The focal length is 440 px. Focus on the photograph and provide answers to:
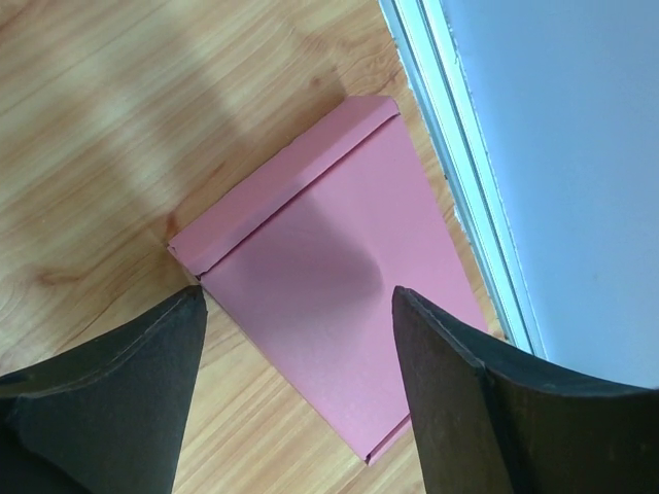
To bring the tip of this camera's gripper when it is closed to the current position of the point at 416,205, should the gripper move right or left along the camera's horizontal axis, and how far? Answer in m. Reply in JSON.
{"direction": "right", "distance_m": 0.046}

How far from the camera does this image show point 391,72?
6.64 inches

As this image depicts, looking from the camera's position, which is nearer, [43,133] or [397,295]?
[43,133]

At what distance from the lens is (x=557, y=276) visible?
263mm

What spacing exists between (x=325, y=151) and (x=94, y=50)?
0.070 m

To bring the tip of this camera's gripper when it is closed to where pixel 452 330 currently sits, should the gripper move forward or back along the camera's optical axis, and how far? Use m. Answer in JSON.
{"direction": "back", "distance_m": 0.046}

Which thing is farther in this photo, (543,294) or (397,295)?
(543,294)

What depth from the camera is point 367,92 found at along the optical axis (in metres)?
0.165

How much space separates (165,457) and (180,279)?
2.41 inches

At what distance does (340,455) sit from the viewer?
0.730ft

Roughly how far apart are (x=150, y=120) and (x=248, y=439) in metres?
0.135

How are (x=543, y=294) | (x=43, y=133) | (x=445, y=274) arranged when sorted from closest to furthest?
(x=43, y=133) → (x=445, y=274) → (x=543, y=294)

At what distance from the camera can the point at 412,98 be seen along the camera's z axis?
0.584 feet

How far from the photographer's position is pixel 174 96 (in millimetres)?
128

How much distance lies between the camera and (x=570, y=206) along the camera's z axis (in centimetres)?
21.8

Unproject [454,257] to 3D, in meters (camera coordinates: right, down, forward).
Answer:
(0.049, 0.004, 0.177)

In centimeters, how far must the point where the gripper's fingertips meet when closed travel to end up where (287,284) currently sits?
0.9

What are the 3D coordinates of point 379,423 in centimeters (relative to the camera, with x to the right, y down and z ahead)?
(2.0, 7.1, 18.0)

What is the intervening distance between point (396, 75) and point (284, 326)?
0.103 meters

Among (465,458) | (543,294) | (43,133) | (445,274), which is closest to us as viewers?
(465,458)

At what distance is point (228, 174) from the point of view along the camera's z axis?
0.475ft

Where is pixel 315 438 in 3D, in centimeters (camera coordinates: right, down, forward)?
(-0.7, 9.1, 20.9)

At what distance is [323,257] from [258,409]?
8.0cm

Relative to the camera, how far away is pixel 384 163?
5.79 inches

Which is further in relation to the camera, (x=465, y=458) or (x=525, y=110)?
(x=525, y=110)

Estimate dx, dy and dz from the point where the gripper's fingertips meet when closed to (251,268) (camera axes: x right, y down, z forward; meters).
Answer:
(-0.008, -0.011, -0.015)

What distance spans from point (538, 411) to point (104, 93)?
0.125m
